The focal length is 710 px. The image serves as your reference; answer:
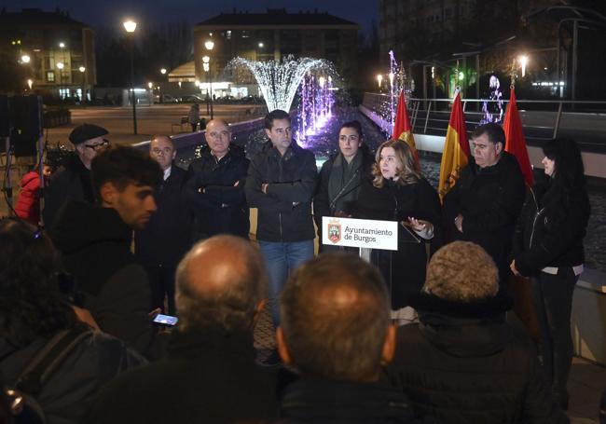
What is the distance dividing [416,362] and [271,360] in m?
3.26

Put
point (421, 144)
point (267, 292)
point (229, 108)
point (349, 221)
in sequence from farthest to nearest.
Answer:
point (229, 108) → point (421, 144) → point (349, 221) → point (267, 292)

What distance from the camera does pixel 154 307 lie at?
19.9ft

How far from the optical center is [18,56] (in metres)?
64.2

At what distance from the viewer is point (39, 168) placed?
7094 mm

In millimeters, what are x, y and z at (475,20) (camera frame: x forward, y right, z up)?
(54094, 13058, 14580)

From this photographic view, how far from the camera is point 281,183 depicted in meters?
6.41

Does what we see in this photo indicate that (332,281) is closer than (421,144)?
Yes

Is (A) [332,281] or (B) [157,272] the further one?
(B) [157,272]

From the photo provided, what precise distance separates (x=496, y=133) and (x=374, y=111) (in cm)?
3866

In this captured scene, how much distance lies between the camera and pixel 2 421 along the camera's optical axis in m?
1.87

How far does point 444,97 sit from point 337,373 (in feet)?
175

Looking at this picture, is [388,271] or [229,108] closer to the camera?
[388,271]

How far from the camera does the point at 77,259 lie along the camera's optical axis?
3.21 metres

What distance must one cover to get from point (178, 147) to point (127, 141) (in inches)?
327

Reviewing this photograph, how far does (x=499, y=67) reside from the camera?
4734cm

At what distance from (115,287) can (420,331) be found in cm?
133

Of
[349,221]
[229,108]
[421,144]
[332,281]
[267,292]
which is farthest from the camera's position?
[229,108]

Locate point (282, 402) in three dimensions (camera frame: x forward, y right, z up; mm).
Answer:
(1904, -56, -508)

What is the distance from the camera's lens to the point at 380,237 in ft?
18.1

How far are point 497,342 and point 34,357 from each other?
1696 millimetres

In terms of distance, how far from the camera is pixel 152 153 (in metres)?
6.20

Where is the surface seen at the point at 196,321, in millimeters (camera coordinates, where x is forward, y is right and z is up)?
(2191, -328, -338)
